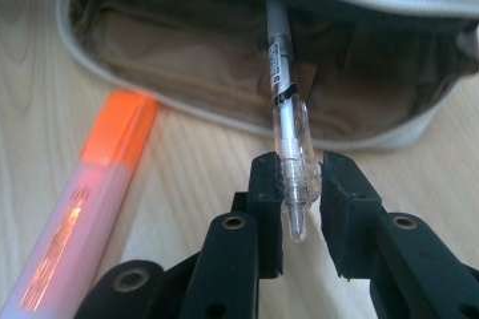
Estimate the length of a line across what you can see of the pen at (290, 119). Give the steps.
True size ~ 1.4 cm
Edge pixels: (273, 122), (308, 117)
Apparent size = sqrt((308 - 273)**2 + (122 - 117)**2) = 35 px
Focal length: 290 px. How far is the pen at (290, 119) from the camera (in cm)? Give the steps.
Depth = focal length * true size / apparent size = 290 * 1.4 / 35 = 11.6 cm
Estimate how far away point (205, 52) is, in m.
0.17
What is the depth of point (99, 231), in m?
0.12
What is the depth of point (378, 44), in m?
0.16
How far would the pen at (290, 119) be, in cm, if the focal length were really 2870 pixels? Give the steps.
Depth = focal length * true size / apparent size = 2870 * 1.4 / 35 = 114.8 cm
